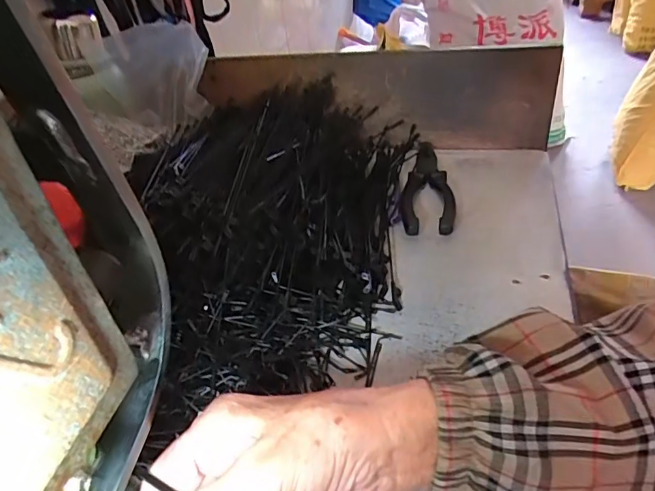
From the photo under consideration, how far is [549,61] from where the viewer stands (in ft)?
1.656

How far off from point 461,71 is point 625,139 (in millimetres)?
1473

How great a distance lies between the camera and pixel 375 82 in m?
0.575

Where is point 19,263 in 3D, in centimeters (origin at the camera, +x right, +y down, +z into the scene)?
(-8.0, 0.5, 13.2)

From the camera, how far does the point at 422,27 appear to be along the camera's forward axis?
7.631 feet

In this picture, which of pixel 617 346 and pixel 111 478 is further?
pixel 617 346

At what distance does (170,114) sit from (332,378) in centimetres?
39.6

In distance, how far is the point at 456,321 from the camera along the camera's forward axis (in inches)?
15.16

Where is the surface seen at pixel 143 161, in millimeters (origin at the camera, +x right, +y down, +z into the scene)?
(-189, -87, 520)

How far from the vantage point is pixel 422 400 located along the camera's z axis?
23.2cm

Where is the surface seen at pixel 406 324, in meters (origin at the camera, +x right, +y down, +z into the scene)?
(0.060, 0.060, 0.386)

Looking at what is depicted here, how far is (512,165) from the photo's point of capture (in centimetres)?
55.3

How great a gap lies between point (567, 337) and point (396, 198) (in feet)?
0.918

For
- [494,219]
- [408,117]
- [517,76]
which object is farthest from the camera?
[408,117]

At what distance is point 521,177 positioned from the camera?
1.733ft

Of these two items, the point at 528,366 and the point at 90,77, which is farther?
the point at 90,77

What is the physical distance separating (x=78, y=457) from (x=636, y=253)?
1.812m

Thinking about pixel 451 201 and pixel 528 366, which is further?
pixel 451 201

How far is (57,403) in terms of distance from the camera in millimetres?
147

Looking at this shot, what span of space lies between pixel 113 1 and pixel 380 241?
530 millimetres

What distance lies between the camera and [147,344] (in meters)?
0.242

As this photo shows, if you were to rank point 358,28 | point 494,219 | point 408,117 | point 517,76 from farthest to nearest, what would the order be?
point 358,28 → point 408,117 → point 517,76 → point 494,219

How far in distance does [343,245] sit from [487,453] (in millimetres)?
226
